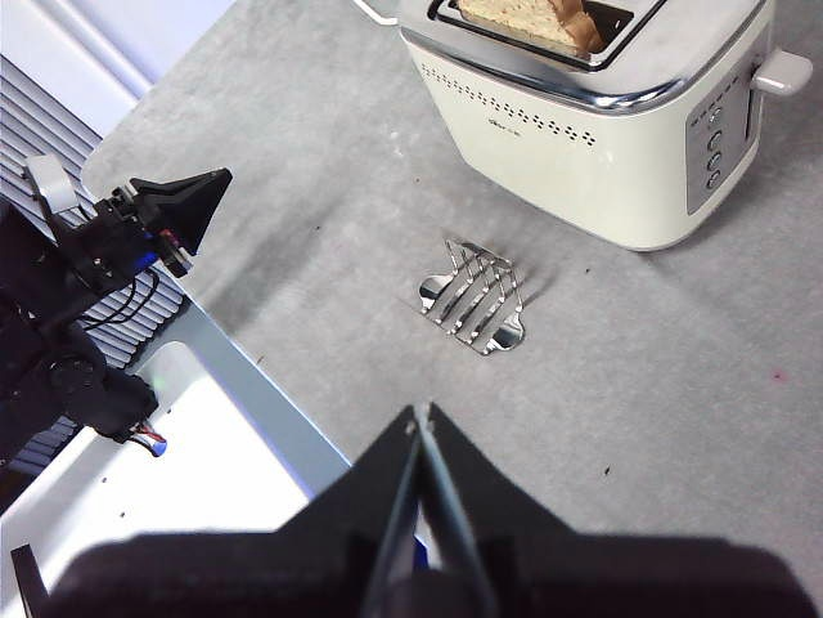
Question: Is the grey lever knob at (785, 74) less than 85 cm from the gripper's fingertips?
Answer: yes

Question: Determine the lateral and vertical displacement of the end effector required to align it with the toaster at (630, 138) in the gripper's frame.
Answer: right 12.5 cm and up 4.0 cm

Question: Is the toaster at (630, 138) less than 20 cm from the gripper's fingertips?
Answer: no

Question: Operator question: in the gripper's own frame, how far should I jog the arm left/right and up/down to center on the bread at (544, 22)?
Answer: right 7.5 cm and up 10.5 cm

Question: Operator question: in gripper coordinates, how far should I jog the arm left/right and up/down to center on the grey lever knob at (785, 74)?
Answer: right 21.7 cm and up 7.6 cm

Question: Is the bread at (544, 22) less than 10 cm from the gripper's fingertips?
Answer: no

